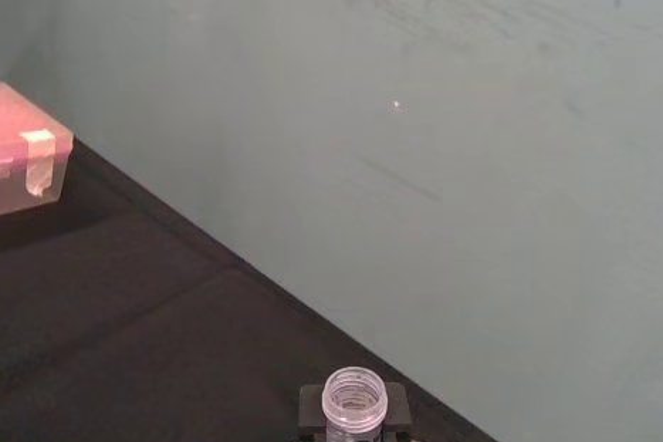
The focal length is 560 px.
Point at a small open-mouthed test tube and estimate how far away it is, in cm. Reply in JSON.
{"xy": [357, 404], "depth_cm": 15.1}
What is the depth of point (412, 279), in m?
0.758
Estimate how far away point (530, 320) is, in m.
0.694
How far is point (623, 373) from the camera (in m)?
0.656
